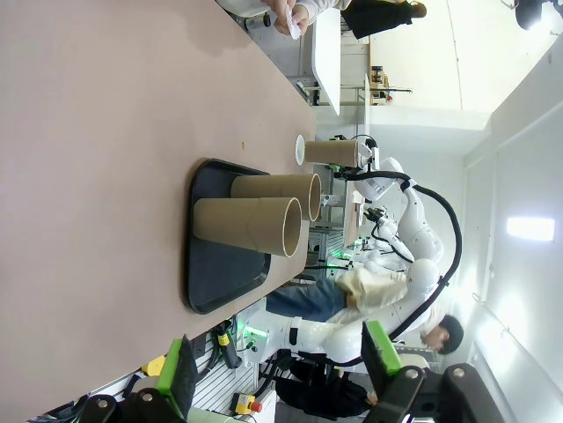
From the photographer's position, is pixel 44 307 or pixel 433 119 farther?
pixel 433 119

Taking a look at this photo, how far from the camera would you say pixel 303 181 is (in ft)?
1.765

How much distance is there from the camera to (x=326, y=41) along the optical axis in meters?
1.286

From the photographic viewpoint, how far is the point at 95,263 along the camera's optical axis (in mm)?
316

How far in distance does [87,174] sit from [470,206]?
474.8 centimetres

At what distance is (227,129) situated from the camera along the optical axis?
570 millimetres

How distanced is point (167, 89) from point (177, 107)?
0.034 meters

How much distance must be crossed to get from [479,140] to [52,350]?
4.594m

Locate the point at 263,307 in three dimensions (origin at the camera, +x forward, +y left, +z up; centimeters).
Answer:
(113.7, 6.9, -33.3)

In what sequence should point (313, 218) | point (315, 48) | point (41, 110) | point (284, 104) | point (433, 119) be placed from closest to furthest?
point (41, 110)
point (313, 218)
point (284, 104)
point (315, 48)
point (433, 119)

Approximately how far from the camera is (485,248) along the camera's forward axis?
3.480m

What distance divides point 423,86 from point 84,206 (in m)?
4.145

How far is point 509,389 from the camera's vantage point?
7.339 feet

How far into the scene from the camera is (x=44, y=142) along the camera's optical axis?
23.9cm

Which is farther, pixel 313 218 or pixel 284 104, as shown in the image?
pixel 284 104

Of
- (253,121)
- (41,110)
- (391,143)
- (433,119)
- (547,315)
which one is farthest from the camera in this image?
(391,143)

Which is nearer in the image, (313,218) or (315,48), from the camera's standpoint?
(313,218)

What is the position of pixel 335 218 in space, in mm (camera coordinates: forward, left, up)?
(3202, -538, -22)

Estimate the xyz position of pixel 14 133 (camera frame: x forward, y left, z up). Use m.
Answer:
(0.205, 0.239, 0.074)

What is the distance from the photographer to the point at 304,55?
1.178 metres

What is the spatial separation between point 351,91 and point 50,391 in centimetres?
400.9

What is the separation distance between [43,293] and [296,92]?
856 mm

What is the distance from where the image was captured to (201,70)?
1.535 ft
